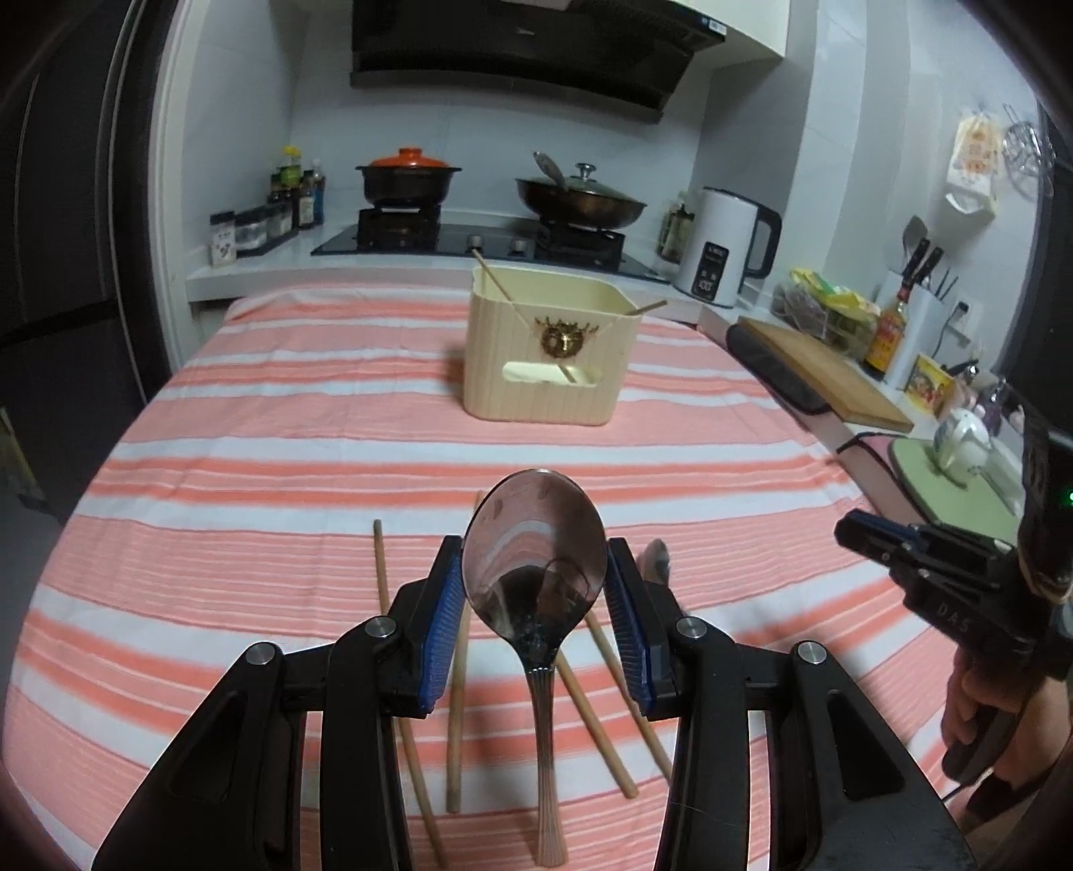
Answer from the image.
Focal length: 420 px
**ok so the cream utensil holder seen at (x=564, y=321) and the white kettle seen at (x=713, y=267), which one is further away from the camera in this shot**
The white kettle.

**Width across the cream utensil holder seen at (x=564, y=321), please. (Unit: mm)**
154 mm.

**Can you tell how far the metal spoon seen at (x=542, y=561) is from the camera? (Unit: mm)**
114 mm.

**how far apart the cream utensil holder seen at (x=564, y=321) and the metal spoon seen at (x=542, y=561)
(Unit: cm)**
28.0 cm.

